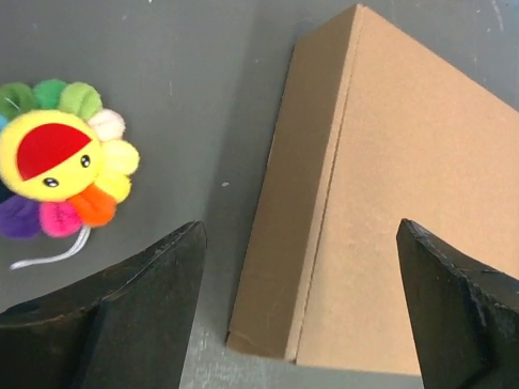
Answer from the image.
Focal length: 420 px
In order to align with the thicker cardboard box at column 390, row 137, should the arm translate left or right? right
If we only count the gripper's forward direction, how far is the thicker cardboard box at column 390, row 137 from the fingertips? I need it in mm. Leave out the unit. 78
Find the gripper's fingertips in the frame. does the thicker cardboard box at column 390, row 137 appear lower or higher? higher
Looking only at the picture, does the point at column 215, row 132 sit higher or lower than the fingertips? higher
